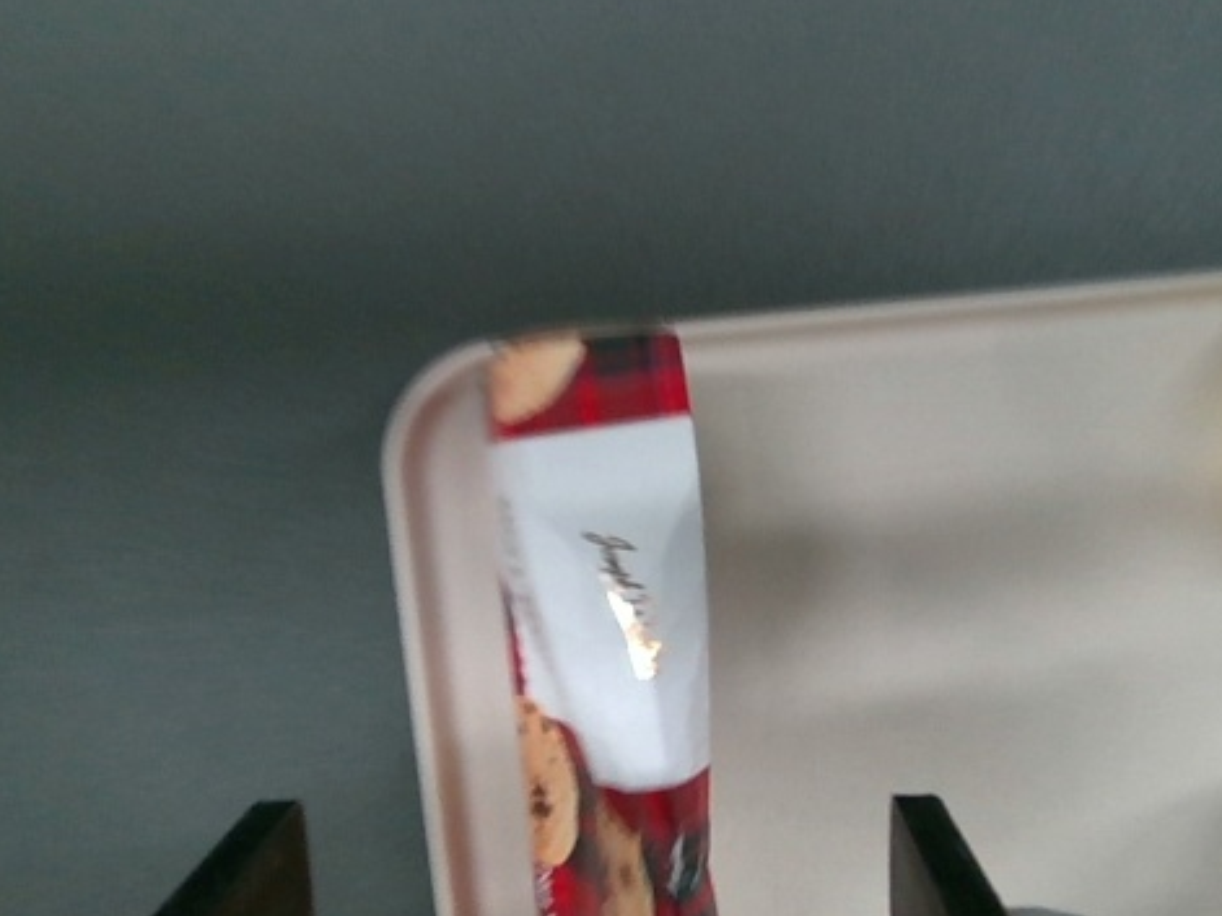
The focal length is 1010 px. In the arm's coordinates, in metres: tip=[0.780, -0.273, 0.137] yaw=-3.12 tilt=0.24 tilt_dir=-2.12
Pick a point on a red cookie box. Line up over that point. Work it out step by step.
Red cookie box: at (608, 701)
Going straight down, the gripper lands at: (579, 744)
Gap right in the image ≈ 0.005 m
Gap up in the image ≈ 0.009 m
Image right, in the arm's axes = (cos(yaw), sin(yaw)) = (cos(-3.12), sin(-3.12)) = (-1.000, -0.022)
Image up, in the arm's axes = (-sin(yaw), cos(yaw)) = (0.022, -1.000)
Move = gap right × image right + gap up × image up = 0.005 × (-1.000, -0.022) + 0.009 × (0.022, -1.000) = (-0.005, -0.009) m
Target = tip + move = (0.780, -0.273) + (-0.005, -0.009) = (0.775, -0.282) m
Length of the move = √((-0.005)² + (-0.009)²) = 0.010 m
Lined up to begin with (within 0.02 m)? 0.010 < 0.02, so yes
